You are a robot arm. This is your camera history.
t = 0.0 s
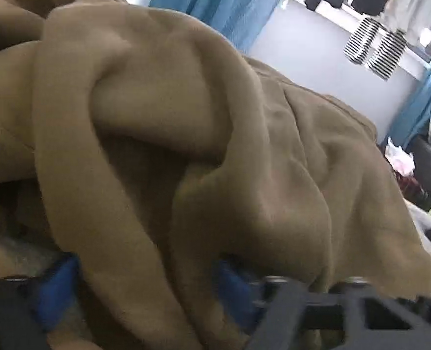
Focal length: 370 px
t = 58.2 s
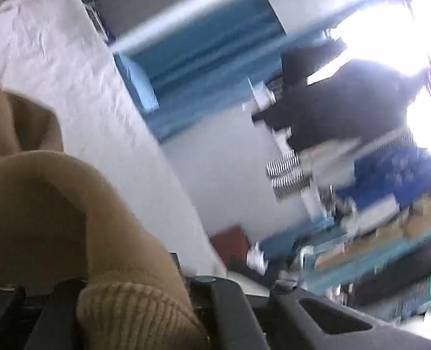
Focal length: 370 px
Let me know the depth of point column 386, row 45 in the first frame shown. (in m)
1.66
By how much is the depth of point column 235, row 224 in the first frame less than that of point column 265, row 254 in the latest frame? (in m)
2.78
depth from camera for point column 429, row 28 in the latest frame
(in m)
2.23
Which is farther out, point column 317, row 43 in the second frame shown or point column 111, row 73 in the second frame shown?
point column 317, row 43 in the second frame shown
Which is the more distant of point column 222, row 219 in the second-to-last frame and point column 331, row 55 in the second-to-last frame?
point column 331, row 55 in the second-to-last frame
